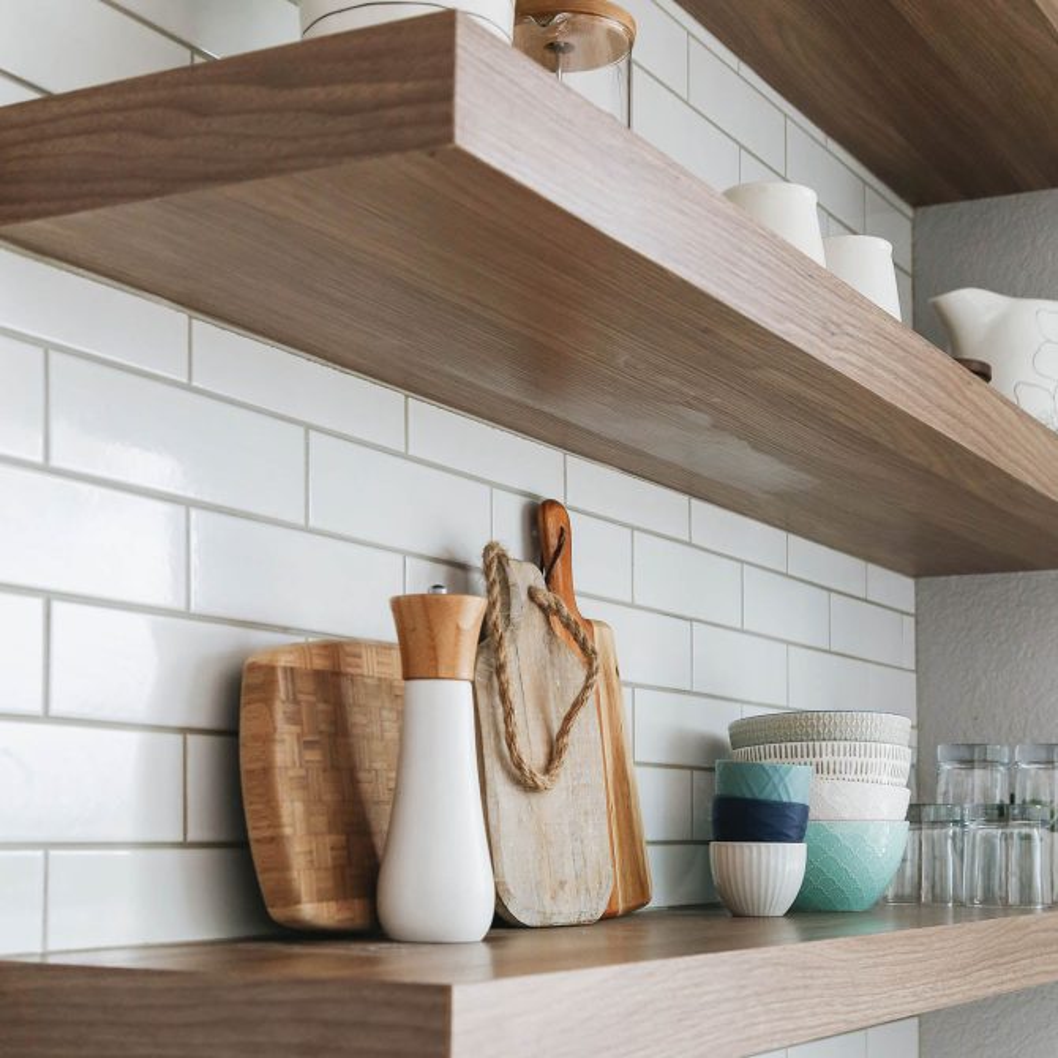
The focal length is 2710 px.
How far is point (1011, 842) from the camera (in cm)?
264.8
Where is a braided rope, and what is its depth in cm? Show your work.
Location: (506, 684)
Edges: (499, 545), (553, 785)
Span in the image = sqrt((553 - 499)^2 + (785 - 545)^2) = 246 px
Real span ≈ 20.1 cm
Depth = focal length * real span / span in the image = 2710 * 20.1 / 246 = 221.4 cm
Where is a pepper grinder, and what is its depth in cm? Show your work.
Location: (438, 779)
Edges: (435, 940), (438, 586)
Span in the image = sqrt((438 - 435)^2 + (940 - 586)^2) = 354 px
Real span ≈ 25.5 cm
Depth = focal length * real span / span in the image = 2710 * 25.5 / 354 = 195.2 cm
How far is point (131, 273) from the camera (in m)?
1.935
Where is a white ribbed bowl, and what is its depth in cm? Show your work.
Location: (839, 760)
Edges: (731, 750), (910, 766)
Span in the image = sqrt((910 - 731)^2 + (766 - 750)^2) = 180 px
Real span ≈ 16.9 cm
Depth = focal length * real span / span in the image = 2710 * 16.9 / 180 = 254.4 cm
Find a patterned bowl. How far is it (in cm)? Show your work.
Location: (821, 728)
Edges: (728, 730), (910, 727)
Span in the image = sqrt((910 - 728)^2 + (730 - 727)^2) = 182 px
Real span ≈ 17.3 cm
Depth = focal length * real span / span in the image = 2710 * 17.3 / 182 = 257.6 cm
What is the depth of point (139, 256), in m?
1.898
